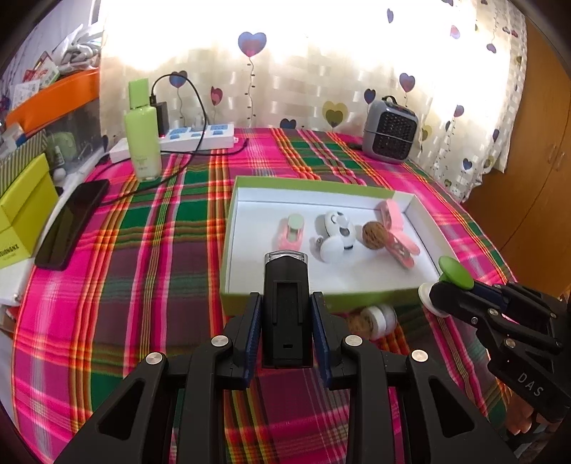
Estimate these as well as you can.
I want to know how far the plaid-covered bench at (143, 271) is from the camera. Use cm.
It's about 17.6 centimeters away.
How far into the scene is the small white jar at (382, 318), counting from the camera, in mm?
The small white jar at (382, 318) sits about 145 millimeters away.
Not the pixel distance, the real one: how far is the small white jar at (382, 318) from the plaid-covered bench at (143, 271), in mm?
211 millimeters
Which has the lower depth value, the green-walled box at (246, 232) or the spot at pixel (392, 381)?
The spot at pixel (392, 381) is nearer the lens.
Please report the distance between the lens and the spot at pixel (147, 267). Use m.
Roughly 0.180 meters.
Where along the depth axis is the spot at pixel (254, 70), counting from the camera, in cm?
Looks like 37.6 centimeters.
